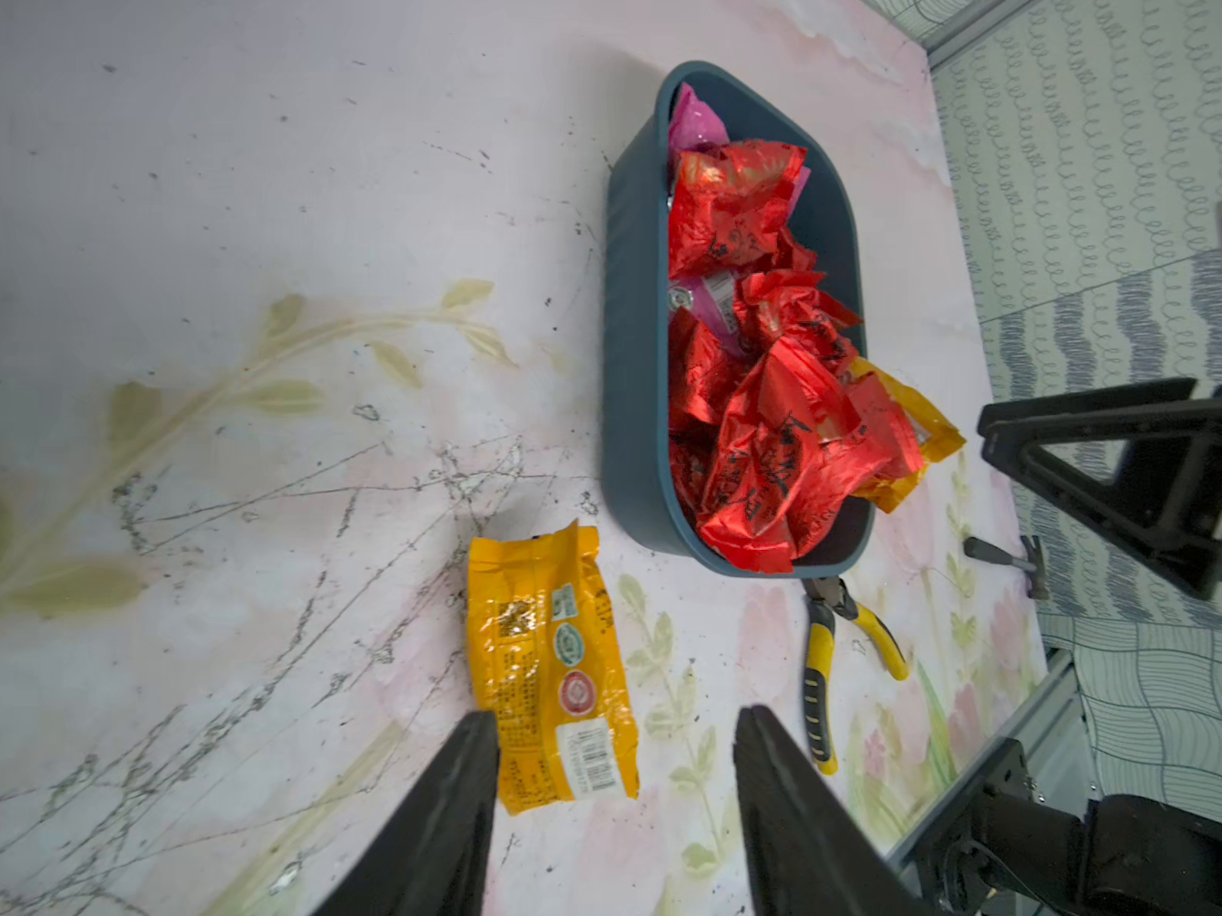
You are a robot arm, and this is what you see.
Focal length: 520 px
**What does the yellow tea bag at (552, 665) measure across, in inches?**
Best guess: 2.3 in.

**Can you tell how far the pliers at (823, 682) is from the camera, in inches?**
That's 13.0 in.

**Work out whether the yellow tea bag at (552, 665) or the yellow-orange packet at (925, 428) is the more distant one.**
The yellow-orange packet is further.

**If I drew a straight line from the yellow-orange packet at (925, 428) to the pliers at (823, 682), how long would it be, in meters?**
About 0.166 m, straight-line.

